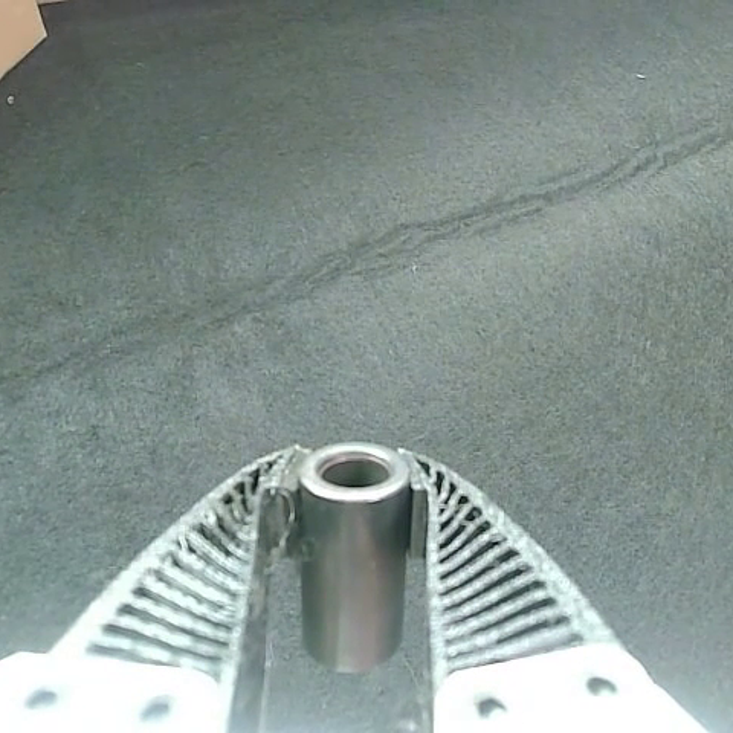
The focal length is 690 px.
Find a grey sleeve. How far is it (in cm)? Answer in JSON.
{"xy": [353, 573], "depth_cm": 12.1}
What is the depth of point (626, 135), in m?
0.343
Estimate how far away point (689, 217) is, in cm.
31.9
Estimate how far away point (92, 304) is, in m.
0.260
